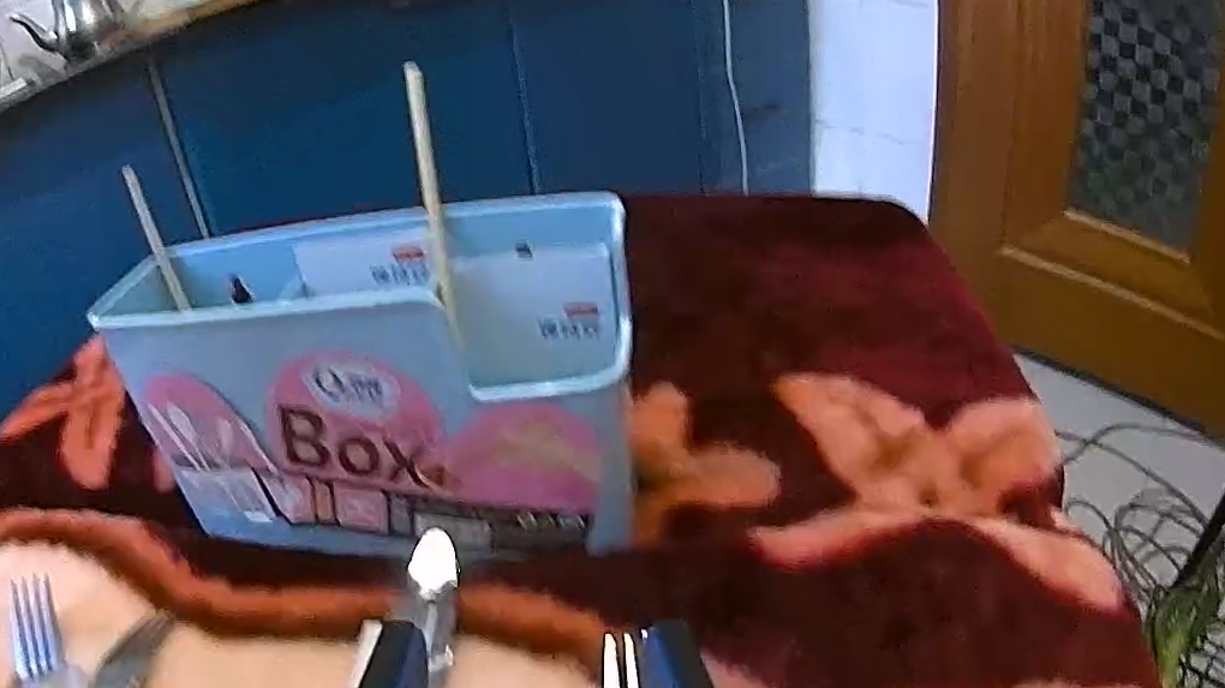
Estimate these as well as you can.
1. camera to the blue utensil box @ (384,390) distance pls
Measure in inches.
Looks like 8.7 in.
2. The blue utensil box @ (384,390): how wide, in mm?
The blue utensil box @ (384,390): about 124 mm.
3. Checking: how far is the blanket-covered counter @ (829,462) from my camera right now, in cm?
It's about 27.8 cm away.
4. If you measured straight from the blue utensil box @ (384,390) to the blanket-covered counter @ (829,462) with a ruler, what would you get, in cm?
About 17.4 cm.
